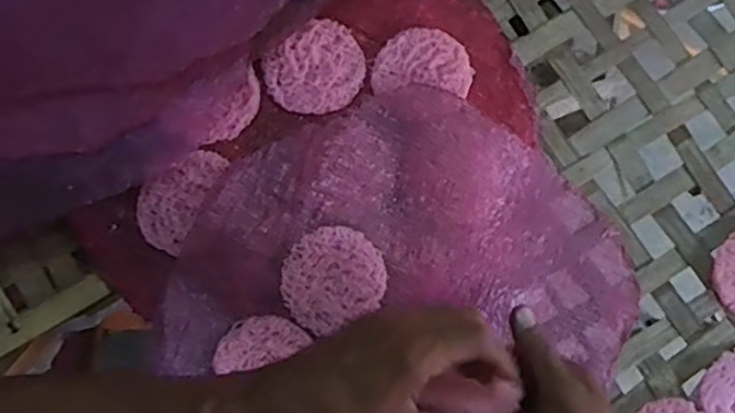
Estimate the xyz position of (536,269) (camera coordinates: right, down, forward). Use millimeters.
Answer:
(136, 50, 537)

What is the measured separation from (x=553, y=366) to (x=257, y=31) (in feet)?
1.094

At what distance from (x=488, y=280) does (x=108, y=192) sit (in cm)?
29.4

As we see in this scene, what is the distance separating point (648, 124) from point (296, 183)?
29.7 cm

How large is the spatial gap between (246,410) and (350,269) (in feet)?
0.508

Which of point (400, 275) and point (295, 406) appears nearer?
point (295, 406)

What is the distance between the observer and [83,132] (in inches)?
20.83

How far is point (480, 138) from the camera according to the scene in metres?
0.530

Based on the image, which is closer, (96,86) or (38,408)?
(38,408)

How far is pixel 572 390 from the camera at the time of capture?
0.415 meters

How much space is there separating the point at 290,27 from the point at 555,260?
280 mm

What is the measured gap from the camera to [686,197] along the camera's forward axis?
0.550 m

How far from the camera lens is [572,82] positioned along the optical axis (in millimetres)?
570

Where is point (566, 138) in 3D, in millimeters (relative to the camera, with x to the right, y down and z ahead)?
(166, -57, 563)

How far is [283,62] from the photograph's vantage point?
21.43 inches

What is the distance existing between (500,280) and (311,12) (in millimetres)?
260

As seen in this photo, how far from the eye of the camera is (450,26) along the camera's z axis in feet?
1.850

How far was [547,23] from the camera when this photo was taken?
1.921 feet

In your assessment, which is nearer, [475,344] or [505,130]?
[475,344]

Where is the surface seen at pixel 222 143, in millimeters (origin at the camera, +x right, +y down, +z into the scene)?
(-110, -48, 532)

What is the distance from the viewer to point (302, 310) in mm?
509
